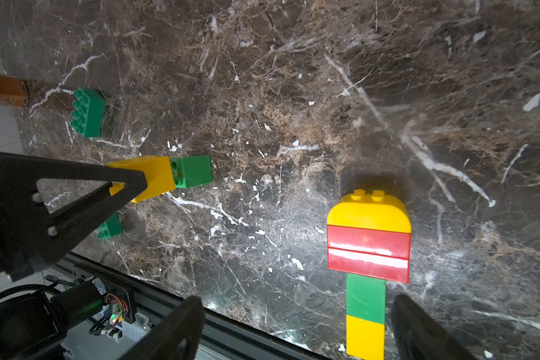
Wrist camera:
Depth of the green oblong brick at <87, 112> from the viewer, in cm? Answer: 31.7 cm
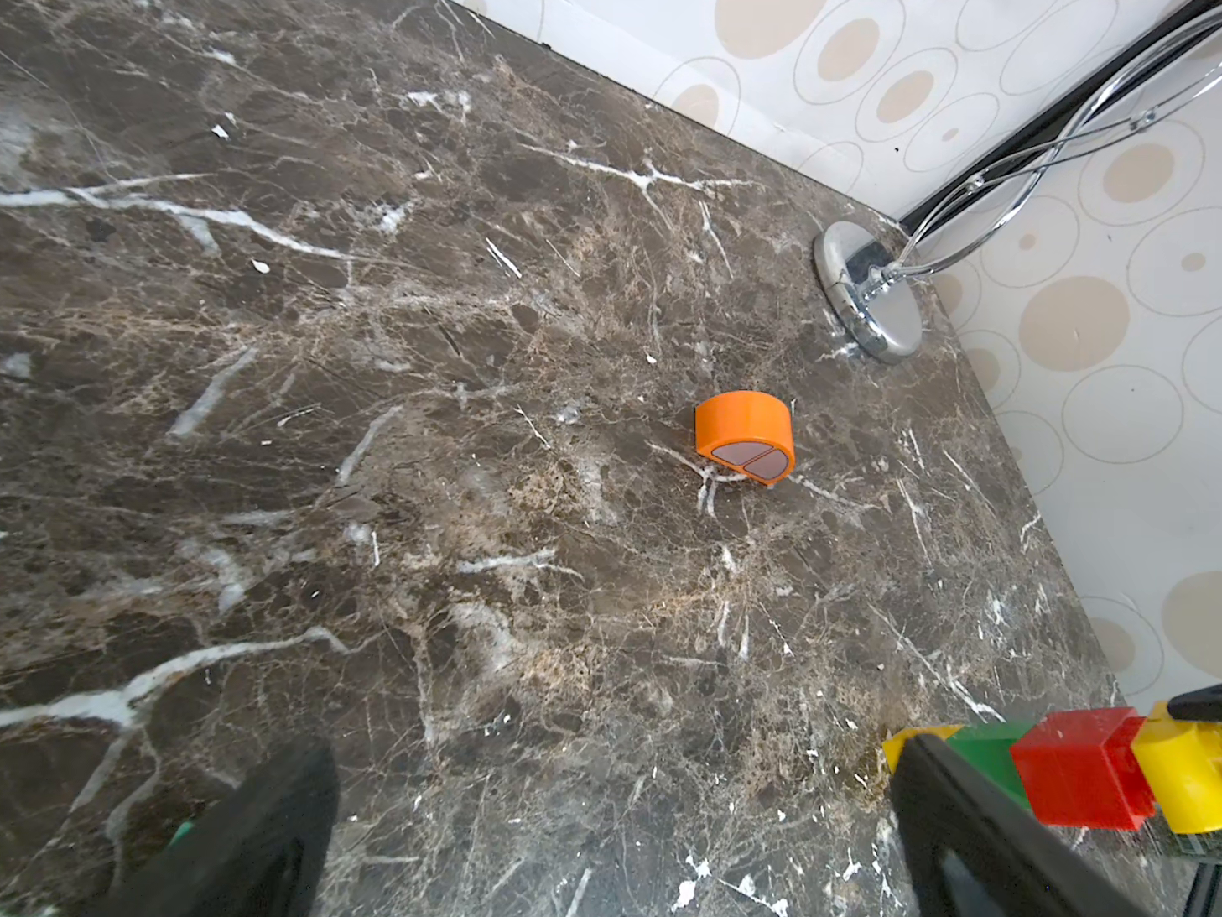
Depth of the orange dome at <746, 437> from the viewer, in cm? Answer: 32.5 cm
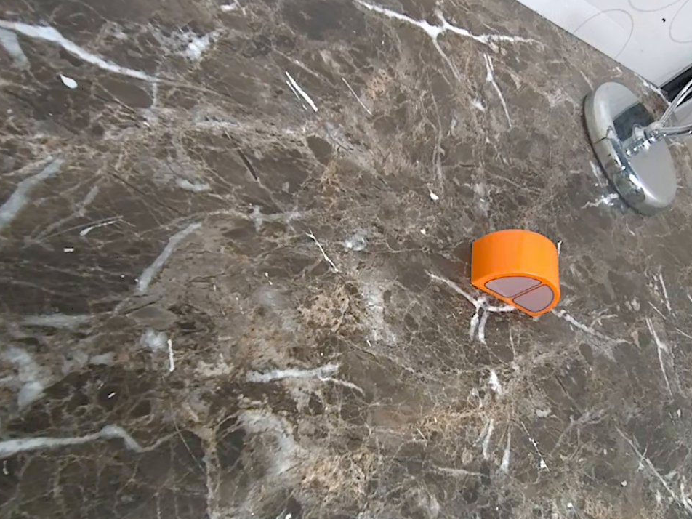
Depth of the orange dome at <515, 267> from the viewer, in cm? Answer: 30.9 cm
